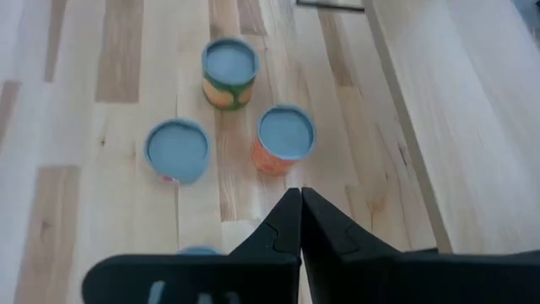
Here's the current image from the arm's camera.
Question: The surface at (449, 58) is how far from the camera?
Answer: 25 cm

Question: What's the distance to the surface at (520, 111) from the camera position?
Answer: 25 cm

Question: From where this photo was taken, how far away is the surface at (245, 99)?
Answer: 34 cm

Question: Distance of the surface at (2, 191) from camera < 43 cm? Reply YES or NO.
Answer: YES

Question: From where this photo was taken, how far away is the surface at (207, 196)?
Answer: 30 cm

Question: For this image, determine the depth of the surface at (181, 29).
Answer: 38 cm

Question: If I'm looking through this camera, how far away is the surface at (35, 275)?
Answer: 24 cm

